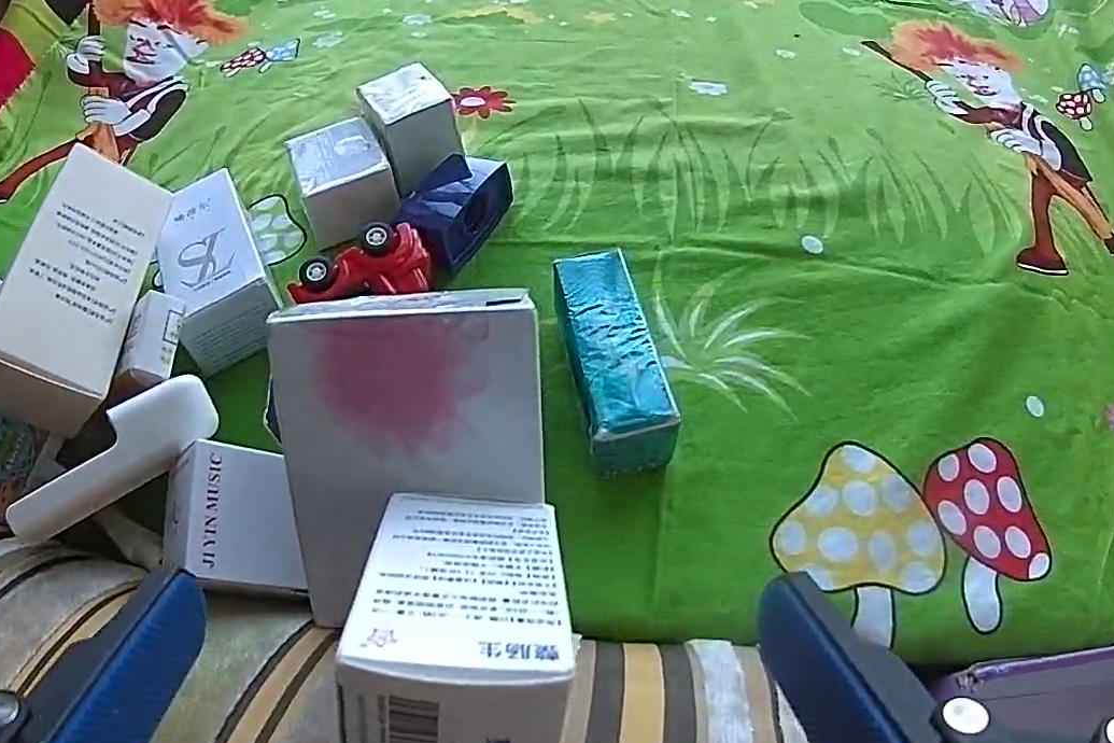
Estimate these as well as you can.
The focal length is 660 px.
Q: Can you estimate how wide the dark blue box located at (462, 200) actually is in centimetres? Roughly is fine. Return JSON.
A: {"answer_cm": 4}
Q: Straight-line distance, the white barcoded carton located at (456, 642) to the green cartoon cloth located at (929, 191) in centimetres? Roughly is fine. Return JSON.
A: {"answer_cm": 31}
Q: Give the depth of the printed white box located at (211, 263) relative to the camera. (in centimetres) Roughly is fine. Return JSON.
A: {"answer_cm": 24}
